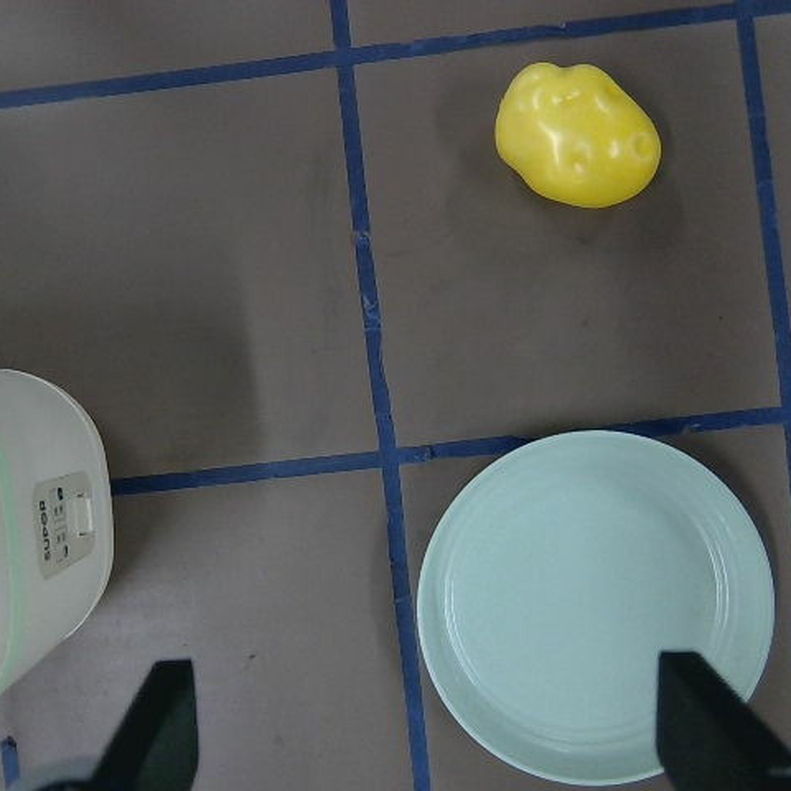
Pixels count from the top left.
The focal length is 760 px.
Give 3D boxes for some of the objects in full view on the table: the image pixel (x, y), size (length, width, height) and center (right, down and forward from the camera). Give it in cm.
1. yellow bell pepper: [572, 134], [8.9, 6.5, 4.9], [9.8, -14.1, 43.4] cm

